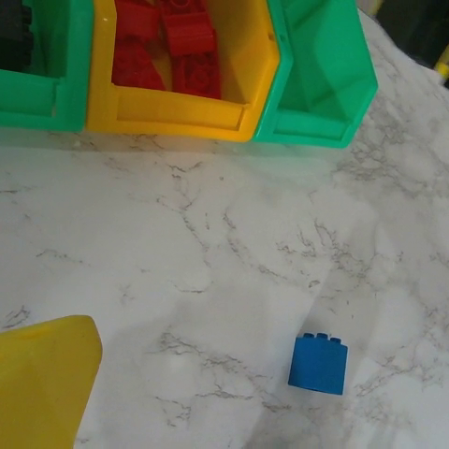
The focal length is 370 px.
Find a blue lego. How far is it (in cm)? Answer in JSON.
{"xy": [319, 364], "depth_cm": 28.4}
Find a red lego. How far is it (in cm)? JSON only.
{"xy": [185, 19], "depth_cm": 25.5}
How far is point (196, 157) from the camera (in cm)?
29.0
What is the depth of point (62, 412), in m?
0.081
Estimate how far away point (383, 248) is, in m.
0.421
